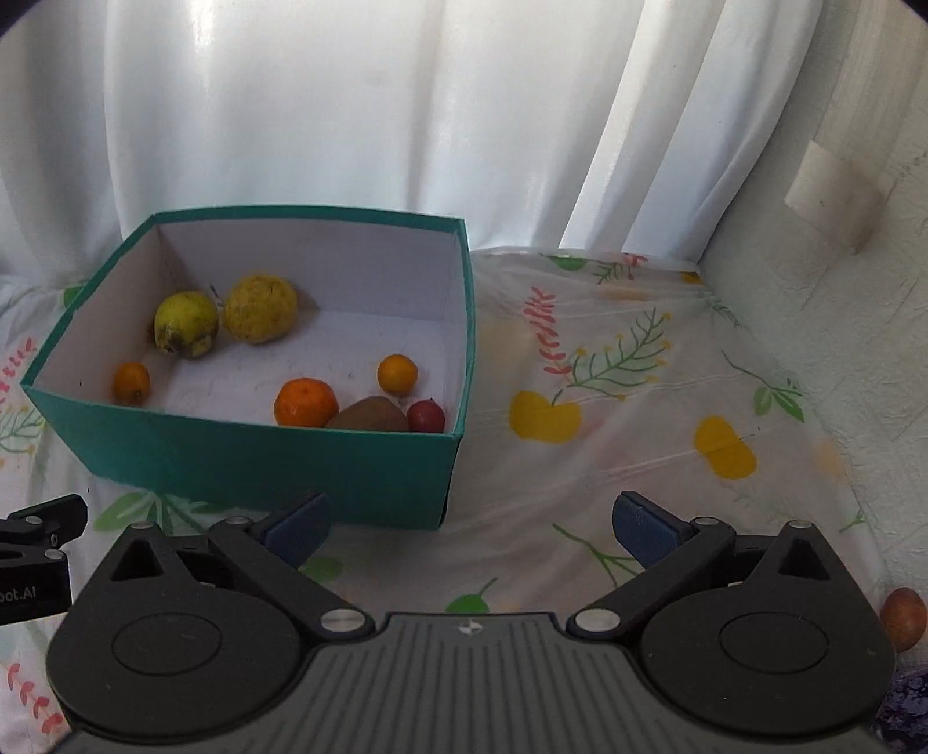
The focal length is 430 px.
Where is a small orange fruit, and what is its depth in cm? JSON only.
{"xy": [398, 375], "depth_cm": 31.7}
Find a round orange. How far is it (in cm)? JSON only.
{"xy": [304, 401], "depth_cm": 27.7}
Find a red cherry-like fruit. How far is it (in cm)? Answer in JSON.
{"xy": [427, 417], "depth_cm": 30.0}
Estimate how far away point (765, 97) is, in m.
0.323
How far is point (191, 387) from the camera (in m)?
0.306
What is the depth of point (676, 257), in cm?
53.3
